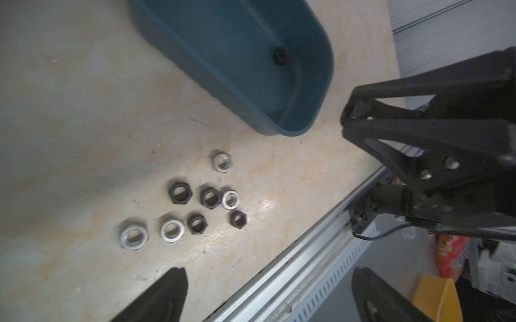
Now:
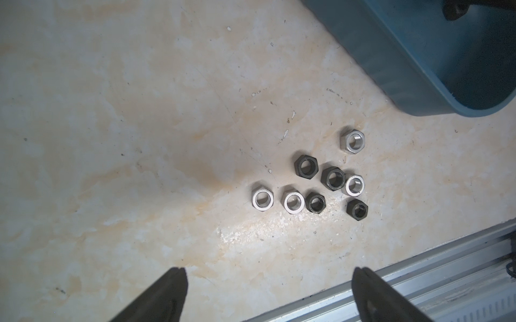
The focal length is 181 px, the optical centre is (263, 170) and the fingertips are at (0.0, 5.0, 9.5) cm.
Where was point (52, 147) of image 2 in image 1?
out of view
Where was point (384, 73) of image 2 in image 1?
[233, 105]
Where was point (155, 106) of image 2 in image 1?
out of view
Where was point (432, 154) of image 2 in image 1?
[289, 162]
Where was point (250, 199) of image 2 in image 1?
[118, 241]
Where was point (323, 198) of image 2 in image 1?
[203, 218]
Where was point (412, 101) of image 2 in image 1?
[259, 126]
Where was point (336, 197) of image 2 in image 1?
[218, 213]
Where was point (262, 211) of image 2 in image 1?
[136, 250]
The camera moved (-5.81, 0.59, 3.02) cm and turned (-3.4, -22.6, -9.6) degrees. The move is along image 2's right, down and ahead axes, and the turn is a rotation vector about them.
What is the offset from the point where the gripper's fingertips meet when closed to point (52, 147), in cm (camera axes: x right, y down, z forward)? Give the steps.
Same point in image 1: out of view, so can't triangulate
Estimated depth ≈ 17.3 cm
Right of the camera ≈ -20.3 cm
Down from the camera ≈ -2.1 cm
From the fingertips = (right, down, depth) - fingertips = (-20.3, -2.1, 17.3) - (0.0, 5.0, 9.5) = (-20.3, -7.1, 7.8) cm
Between the fingers? no
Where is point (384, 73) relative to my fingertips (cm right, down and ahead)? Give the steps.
Same point in image 1: (233, 105)
Lens distortion: small
Corrected for the turn = (233, 105) rotated by (3.4, 22.6, 9.6) degrees = (318, 93)
Parallax in x = 318 - 384 = -66 px
Pixels from centre = 318 - 263 = 55 px
Depth = (focal length · move right - pixels from centre · move ahead) / parallax = (181 · (-5.81) - 55 · 3.02) / (-66) = (-1051.61 - 166.1) / (-66) = -1217.71 / (-66) = 18.5 cm
Right of the camera ≈ 12.3 cm
Down from the camera ≈ -9.4 cm
From the fingertips = (right, down, depth) - fingertips = (12.3, -9.4, 18.5) - (0.0, 5.0, 9.5) = (12.3, -14.4, 9.0) cm
Between the fingers? no
